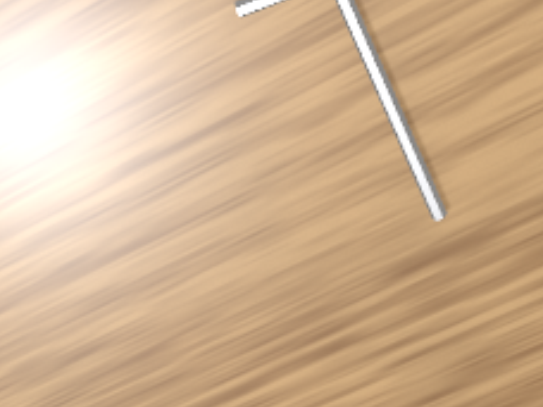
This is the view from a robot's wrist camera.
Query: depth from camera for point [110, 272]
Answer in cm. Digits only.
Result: 41.4
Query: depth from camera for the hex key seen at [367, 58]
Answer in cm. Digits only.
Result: 36.5
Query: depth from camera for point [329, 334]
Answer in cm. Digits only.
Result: 41.6
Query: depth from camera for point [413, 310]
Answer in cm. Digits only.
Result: 40.8
